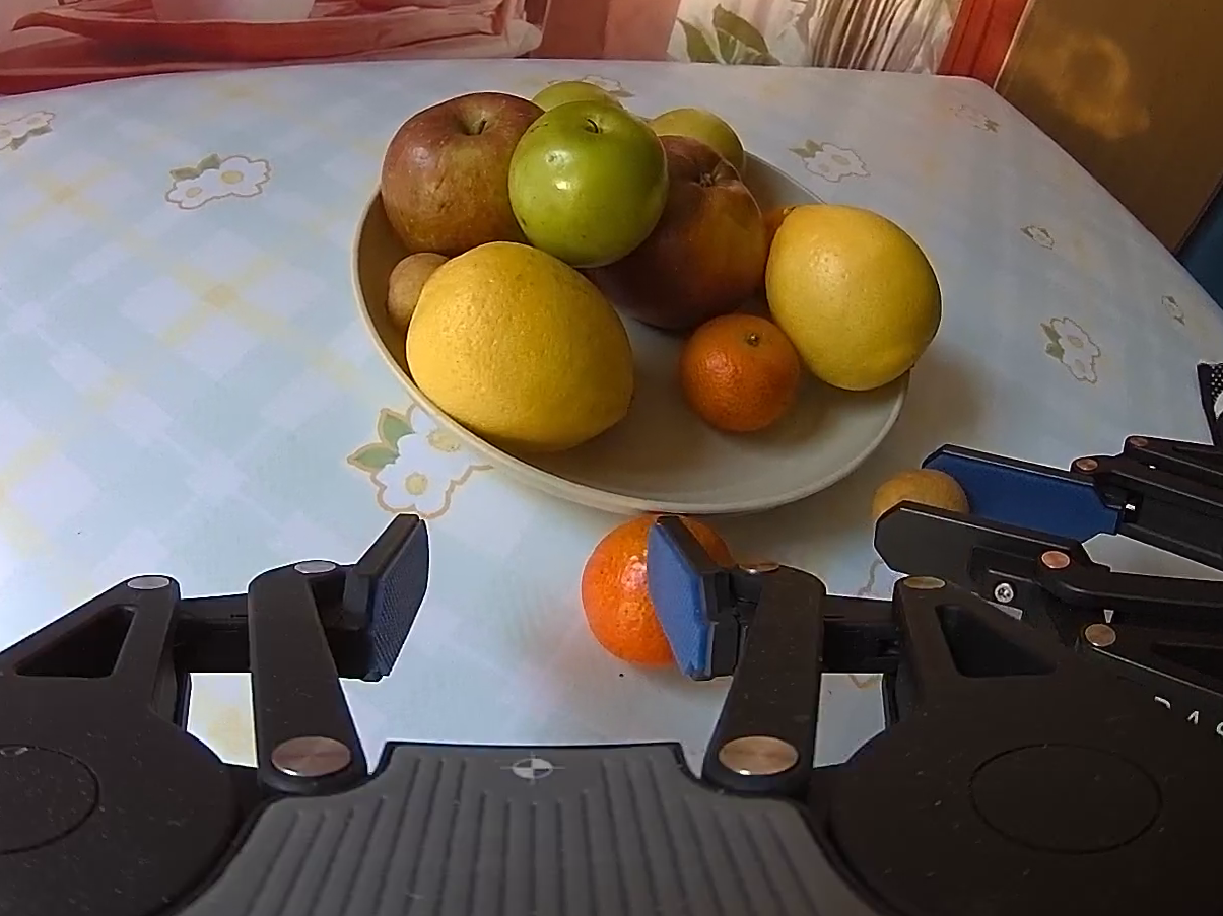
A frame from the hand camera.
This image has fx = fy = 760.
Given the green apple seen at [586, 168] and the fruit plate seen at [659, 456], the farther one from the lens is the fruit plate.
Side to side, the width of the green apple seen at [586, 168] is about 0.04 m.
